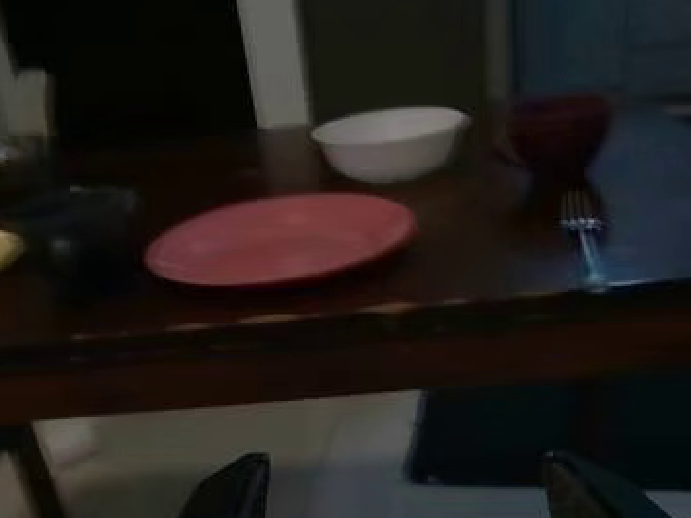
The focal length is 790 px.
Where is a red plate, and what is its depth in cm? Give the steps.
Position in the image: (294, 228)
Opposite edges: (146, 256), (414, 226)
Size in pixels = √((414 − 146)² + (256 − 226)²) = 270 px
True size ≈ 20.7 cm
Distance = focal length × true size / size in pixels = 790 × 20.7 / 270 = 60.6 cm
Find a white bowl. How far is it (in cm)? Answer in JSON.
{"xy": [403, 141], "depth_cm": 70.8}
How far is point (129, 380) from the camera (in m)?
0.520
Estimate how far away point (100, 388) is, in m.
0.528
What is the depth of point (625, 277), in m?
0.470
